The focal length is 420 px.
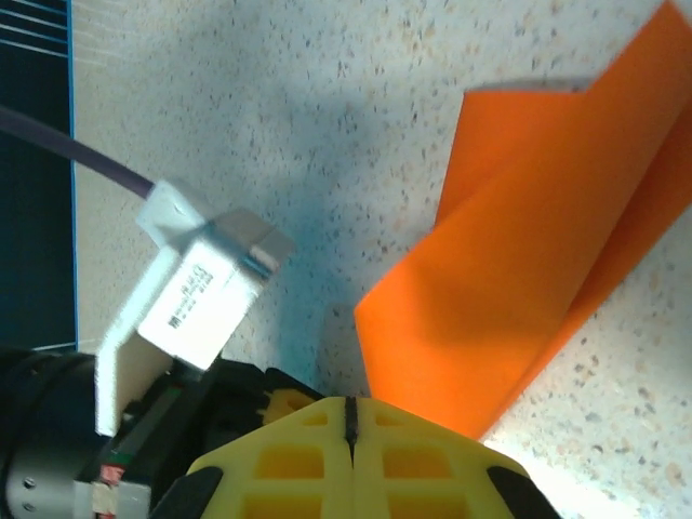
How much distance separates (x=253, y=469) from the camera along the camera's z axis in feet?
0.210

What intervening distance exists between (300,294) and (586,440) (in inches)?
5.23

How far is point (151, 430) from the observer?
0.123m

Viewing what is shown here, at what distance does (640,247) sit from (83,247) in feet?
1.998

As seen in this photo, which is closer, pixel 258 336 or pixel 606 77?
pixel 606 77

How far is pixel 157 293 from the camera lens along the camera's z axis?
0.373 ft

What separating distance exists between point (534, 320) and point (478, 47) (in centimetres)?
8.7

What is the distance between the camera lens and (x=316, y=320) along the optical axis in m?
0.200

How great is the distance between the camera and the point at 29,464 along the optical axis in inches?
5.16

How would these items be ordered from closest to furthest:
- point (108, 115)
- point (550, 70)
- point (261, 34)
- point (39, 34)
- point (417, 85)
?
point (550, 70), point (417, 85), point (261, 34), point (108, 115), point (39, 34)

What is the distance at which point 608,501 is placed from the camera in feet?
0.370

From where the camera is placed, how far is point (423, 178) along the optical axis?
0.497ft

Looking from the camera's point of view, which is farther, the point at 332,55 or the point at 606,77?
the point at 332,55

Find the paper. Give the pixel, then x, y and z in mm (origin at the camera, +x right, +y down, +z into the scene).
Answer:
[540,248], at (51, -4, 112)

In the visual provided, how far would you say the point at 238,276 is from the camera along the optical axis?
0.113 metres

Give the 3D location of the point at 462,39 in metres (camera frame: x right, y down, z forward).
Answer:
(0.037, -0.073, 0.137)

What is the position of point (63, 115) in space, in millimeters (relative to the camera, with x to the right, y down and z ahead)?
(-413, -216, 608)

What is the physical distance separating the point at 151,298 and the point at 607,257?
120mm
